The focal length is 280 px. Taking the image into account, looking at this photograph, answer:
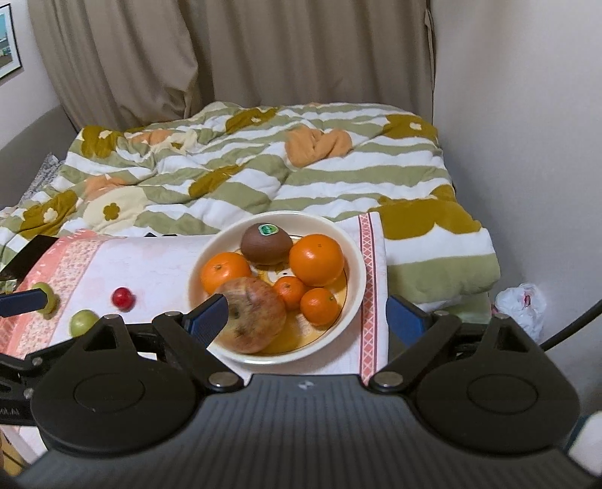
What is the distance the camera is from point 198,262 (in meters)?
0.32

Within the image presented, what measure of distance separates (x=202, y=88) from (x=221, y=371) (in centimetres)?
151.8

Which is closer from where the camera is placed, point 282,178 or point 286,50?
point 282,178

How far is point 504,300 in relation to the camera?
1.732 ft

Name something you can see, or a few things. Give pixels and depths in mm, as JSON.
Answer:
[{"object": "white plastic bag", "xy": [520, 308], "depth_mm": 491}, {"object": "cream bowl", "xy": [356, 263], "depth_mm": 298}, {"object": "striped flowered quilt", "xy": [263, 180], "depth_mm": 758}, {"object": "red fruit", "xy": [123, 298], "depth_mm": 309}, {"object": "apple", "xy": [252, 314], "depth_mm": 225}, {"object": "kiwi", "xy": [266, 242], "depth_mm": 321}]

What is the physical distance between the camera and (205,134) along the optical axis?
1074mm

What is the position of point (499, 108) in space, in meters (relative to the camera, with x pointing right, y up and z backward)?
(0.544, 0.343, -0.589)

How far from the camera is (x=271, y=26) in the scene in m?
1.05

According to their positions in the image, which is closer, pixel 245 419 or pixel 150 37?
pixel 245 419

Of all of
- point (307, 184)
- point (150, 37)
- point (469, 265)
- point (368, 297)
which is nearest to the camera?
point (368, 297)

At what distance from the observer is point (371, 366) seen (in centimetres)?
23.4

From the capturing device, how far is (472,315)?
0.49m

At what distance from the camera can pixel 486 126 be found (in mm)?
688

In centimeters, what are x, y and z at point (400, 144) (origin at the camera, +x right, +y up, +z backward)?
(30.9, 28.0, -84.3)

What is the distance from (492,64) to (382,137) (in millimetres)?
459

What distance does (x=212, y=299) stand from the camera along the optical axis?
12.2 centimetres

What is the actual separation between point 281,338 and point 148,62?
1.48 meters

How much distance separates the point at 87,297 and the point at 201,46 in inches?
49.65
